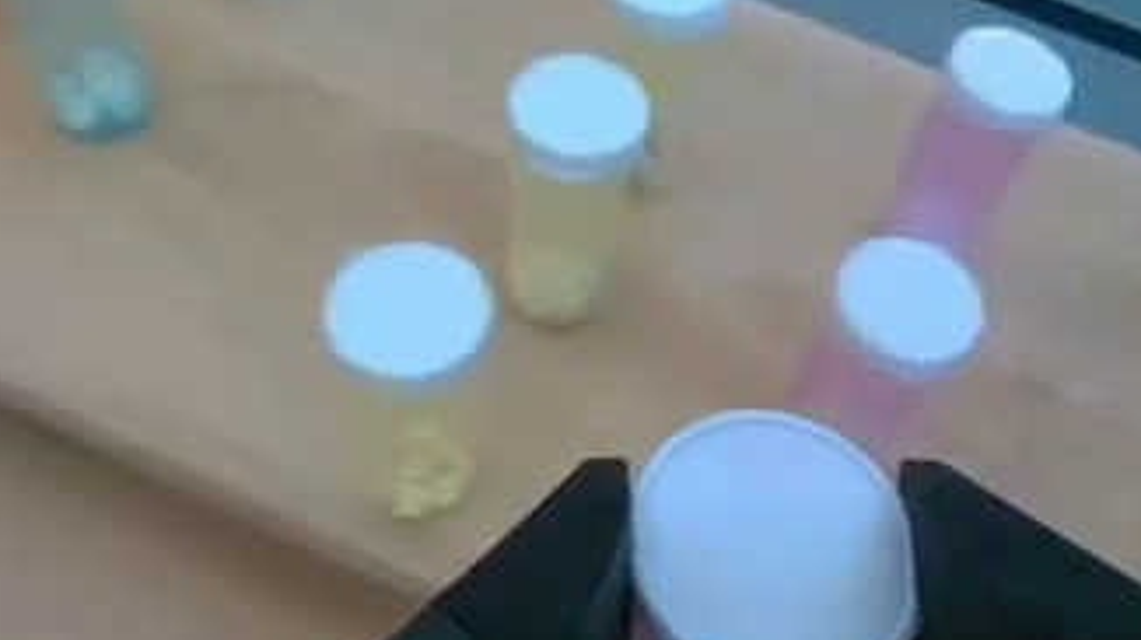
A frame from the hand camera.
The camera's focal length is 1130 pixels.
To slide the white cap at pixel (411,295) toward the pink bottle at pixel (1002,99), which way do I push it, left or right, from the camera's view? -> Right
Would the pink bottle at pixel (1002,99) sit on the right once the photo is rotated through 180 degrees? -> No
In standard image coordinates, where y grows downward, which of the pink bottle at pixel (1002,99) or the white cap at pixel (411,295) has the larger y value? -> The white cap
